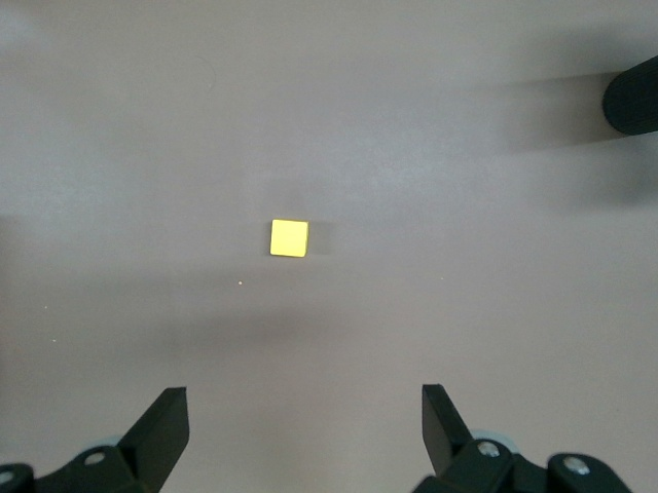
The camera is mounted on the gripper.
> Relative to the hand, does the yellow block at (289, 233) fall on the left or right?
left
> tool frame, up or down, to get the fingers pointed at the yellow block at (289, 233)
up
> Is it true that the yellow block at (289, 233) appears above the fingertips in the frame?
yes
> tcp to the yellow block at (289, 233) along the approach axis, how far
about 15.3in
